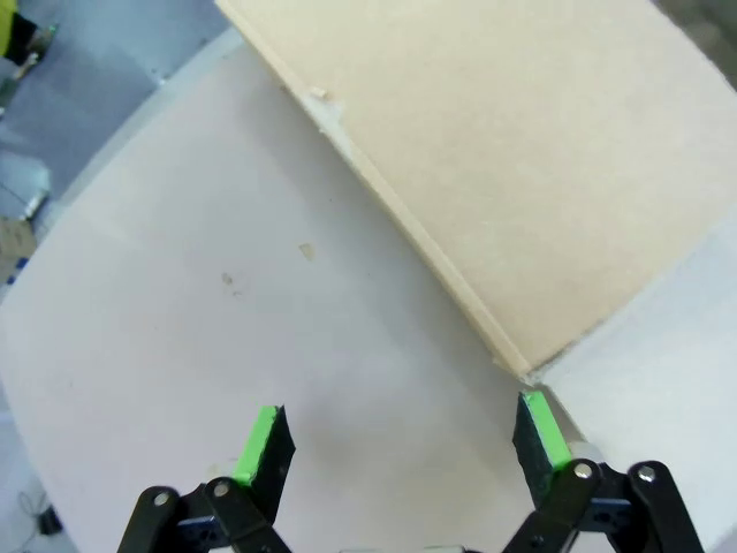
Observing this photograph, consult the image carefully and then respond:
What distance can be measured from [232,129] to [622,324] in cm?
28.0

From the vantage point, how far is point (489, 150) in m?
0.132

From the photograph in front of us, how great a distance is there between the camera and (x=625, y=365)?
13.4 cm

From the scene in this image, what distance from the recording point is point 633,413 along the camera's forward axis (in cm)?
13.2

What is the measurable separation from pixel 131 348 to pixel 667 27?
367 millimetres

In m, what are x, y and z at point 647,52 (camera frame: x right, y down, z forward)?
(0.094, -0.077, 0.102)

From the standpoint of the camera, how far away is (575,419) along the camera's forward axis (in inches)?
5.40

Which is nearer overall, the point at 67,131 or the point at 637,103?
the point at 637,103

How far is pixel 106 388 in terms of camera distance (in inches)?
11.21

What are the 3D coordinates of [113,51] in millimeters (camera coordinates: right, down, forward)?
(-1135, -1031, 1413)

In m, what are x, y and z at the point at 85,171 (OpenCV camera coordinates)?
(-1.139, -0.450, 1.377)

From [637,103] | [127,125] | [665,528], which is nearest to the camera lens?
[665,528]

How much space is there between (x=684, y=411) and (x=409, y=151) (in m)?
0.150

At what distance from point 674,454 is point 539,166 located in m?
0.127

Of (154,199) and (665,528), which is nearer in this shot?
(665,528)

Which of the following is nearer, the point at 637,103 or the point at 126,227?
the point at 637,103

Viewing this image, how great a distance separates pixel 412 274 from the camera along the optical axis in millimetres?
250

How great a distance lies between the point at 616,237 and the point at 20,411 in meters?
0.499

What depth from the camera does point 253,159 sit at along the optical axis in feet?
0.919

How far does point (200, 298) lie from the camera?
0.275m

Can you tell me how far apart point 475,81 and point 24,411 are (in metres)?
0.469

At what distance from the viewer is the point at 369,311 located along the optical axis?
252 mm

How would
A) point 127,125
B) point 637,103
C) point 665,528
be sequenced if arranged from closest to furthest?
point 665,528, point 637,103, point 127,125
